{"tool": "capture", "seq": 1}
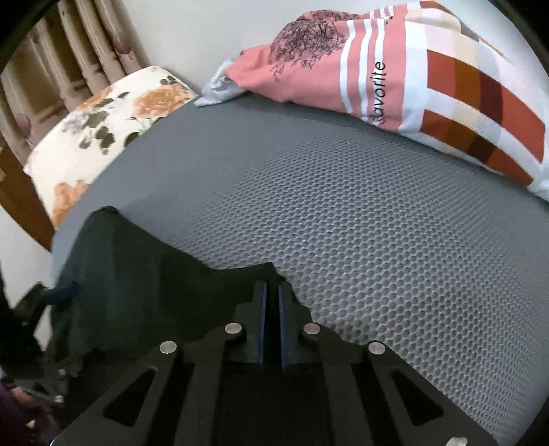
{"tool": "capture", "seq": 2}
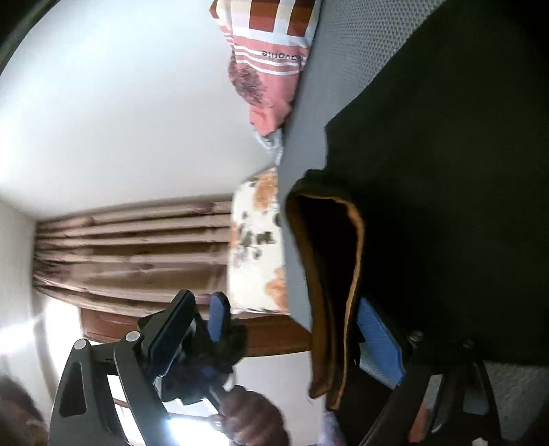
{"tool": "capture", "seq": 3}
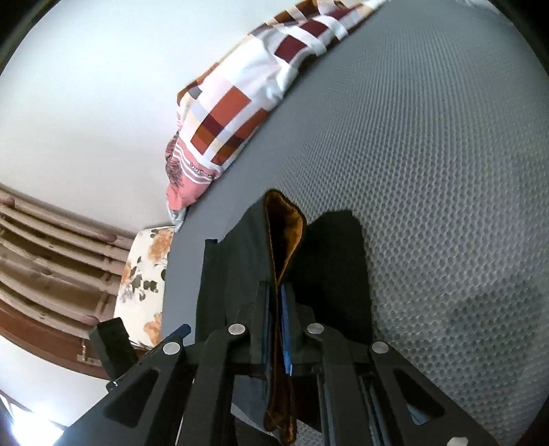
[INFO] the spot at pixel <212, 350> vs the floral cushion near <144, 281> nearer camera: the spot at pixel <212, 350>
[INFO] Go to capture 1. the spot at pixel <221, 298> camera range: 5 inches
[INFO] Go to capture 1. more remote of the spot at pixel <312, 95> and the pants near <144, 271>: the spot at pixel <312, 95>
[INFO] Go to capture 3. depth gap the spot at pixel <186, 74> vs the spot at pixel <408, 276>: 12 inches
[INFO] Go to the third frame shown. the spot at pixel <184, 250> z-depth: 24 inches
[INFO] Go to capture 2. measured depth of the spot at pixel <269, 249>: 32 inches
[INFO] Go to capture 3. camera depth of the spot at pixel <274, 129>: 13 inches
